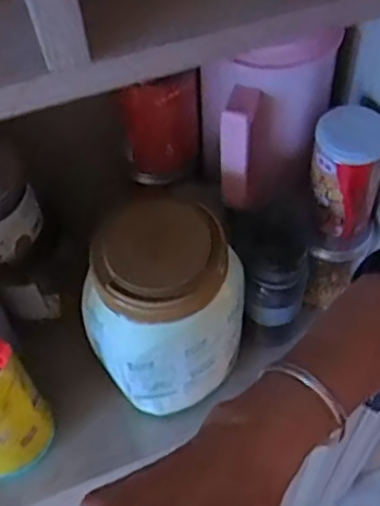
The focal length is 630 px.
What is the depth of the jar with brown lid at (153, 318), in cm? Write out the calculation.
Edges: (165, 194), (165, 416)
Actual size ≈ 19.7 cm
Size in the image = 416 − 194 = 222 px
Depth = focal length × actual size / size in the image = 630 × 19.7 / 222 = 55.9 cm
